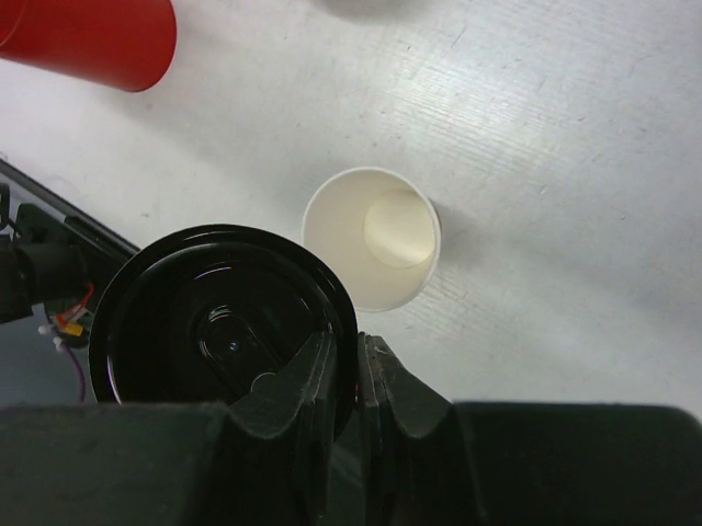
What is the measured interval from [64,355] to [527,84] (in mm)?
571

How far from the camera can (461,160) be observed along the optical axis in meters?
0.320

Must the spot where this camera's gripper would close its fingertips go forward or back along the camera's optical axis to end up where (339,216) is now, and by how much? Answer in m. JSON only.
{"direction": "forward", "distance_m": 0.153}

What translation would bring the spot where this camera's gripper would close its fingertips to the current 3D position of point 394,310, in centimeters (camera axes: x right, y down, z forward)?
(4.0, 2.2, 20.8)

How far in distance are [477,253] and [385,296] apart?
89 millimetres

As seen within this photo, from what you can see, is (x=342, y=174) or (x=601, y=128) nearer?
(x=342, y=174)

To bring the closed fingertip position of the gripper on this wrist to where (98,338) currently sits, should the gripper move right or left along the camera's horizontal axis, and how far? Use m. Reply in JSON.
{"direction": "left", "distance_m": 0.082}

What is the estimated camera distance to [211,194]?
0.406 meters

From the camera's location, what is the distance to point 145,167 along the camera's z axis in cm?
42.9

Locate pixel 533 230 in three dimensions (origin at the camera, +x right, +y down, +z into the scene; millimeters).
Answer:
(133, -22, 309)

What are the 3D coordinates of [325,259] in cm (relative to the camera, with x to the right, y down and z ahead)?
(-1.6, -0.2, 28.8)

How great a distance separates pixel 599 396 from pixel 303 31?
0.361 m

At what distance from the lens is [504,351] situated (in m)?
0.329

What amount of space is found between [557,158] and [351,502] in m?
0.345

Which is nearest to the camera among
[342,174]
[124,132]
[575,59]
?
[342,174]

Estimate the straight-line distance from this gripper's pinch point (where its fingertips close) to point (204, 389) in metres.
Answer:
0.061

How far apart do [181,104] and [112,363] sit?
0.324m

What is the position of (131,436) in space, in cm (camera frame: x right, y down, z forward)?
(-1.6, 1.3, 3.1)

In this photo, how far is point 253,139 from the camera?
14.97 inches

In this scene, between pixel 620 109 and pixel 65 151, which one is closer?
pixel 620 109

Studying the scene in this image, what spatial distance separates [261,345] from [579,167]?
0.250 m

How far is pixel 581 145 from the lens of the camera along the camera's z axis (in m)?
0.290

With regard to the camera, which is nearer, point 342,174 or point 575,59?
point 342,174

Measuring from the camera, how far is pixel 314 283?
143 mm

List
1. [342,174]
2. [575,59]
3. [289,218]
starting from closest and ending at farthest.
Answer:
1. [342,174]
2. [575,59]
3. [289,218]

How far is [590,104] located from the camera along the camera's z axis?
0.285 meters

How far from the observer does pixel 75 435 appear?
0.031 m
